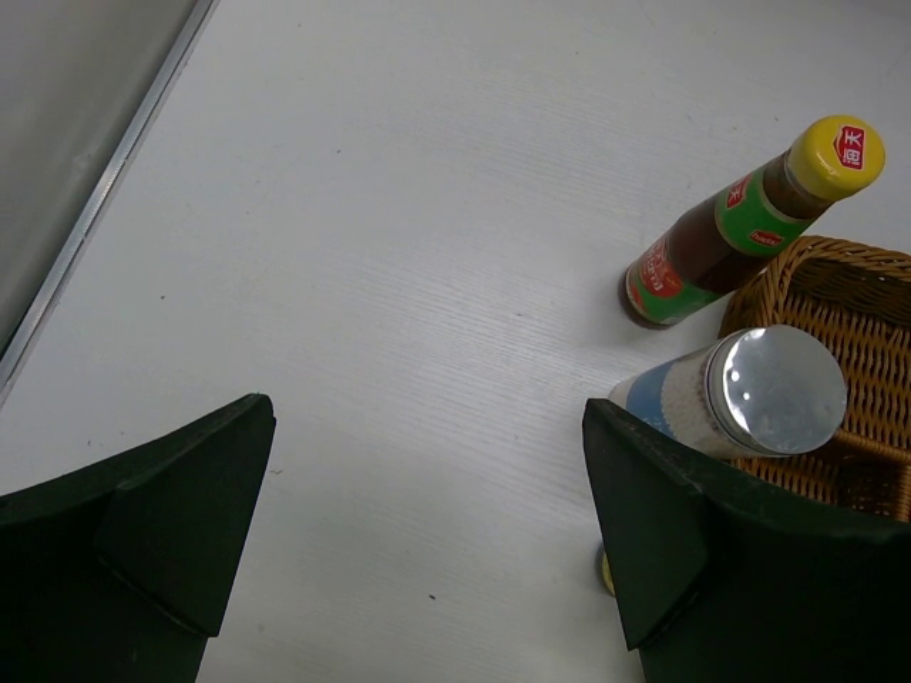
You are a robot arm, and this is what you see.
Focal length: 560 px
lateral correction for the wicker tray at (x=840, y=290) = right
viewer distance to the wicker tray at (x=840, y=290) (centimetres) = 39
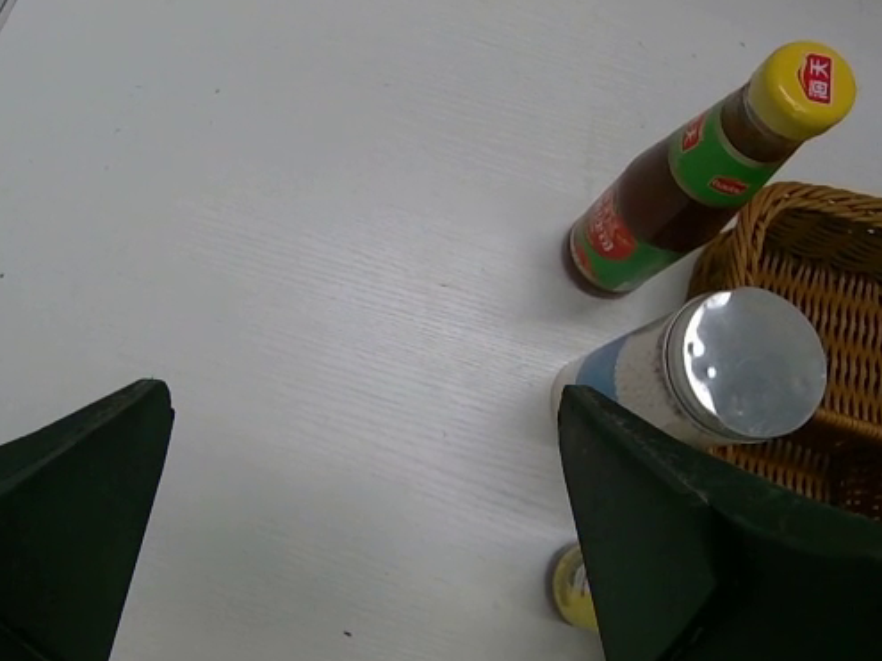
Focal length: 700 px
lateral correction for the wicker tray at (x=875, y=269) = right
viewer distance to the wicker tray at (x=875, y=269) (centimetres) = 41
